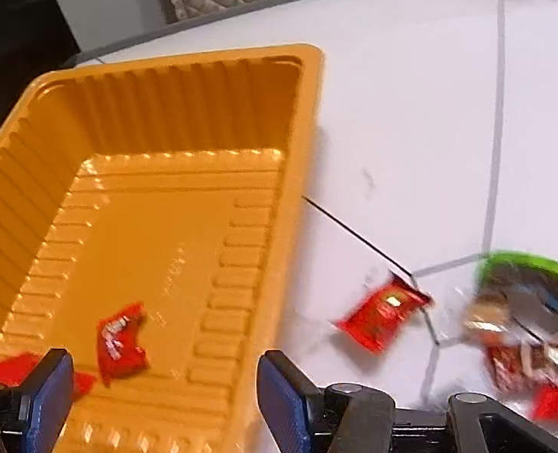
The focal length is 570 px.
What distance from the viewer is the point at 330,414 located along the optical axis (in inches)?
3.93

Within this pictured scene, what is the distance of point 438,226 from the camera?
325 millimetres

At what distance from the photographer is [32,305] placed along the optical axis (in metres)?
0.332

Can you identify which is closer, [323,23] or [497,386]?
[497,386]

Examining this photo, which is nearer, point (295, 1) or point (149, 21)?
point (295, 1)

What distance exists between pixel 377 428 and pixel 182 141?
336 mm

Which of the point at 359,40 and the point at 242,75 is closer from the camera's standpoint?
the point at 242,75

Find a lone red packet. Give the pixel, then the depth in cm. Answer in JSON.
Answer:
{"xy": [381, 313], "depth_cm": 26.9}

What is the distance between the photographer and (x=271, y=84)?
0.359 metres

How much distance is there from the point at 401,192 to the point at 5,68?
229.9cm

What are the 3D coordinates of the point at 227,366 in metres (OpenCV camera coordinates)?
(-0.025, 0.071, 0.284)

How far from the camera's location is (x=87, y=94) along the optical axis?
1.268ft

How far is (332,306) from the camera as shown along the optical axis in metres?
0.303

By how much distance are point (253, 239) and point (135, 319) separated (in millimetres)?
85

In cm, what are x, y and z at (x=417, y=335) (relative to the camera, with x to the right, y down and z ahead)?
(7.2, 5.5, 28.2)

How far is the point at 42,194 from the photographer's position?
0.371m

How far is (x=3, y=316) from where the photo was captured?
1.060ft

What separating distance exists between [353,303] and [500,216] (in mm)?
105
